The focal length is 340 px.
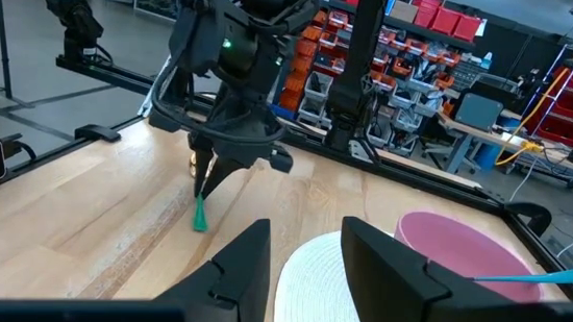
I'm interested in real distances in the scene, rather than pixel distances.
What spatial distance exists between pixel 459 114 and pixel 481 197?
165.6cm

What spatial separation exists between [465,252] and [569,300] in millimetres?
198

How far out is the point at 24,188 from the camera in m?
0.351

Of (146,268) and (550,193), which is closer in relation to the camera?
(146,268)

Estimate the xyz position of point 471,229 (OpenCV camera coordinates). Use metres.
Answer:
(0.232, 0.087, 0.427)

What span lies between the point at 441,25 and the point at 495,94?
21.41 inches

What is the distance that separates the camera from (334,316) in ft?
1.062

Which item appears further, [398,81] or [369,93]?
[398,81]

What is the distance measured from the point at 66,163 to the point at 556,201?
4.706m

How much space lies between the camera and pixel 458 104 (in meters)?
2.198

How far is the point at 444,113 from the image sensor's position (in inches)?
90.25

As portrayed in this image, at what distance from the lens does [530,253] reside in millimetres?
588

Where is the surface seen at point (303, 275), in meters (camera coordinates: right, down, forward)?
(0.018, 0.125, 0.362)

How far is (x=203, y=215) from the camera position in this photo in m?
0.402

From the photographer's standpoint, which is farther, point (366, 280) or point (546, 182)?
point (546, 182)

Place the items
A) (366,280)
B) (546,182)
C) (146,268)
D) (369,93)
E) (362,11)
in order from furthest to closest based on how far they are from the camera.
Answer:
1. (546,182)
2. (369,93)
3. (362,11)
4. (146,268)
5. (366,280)

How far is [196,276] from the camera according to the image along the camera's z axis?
64 millimetres

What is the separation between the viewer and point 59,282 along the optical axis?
25.8cm

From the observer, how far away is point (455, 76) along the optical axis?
89.95 inches

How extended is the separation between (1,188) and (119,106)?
2864 mm

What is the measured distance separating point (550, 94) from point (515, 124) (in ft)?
5.297

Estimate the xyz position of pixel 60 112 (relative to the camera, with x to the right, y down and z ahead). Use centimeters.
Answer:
(-174.5, -37.9, 251.8)

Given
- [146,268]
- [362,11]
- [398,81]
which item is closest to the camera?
[146,268]
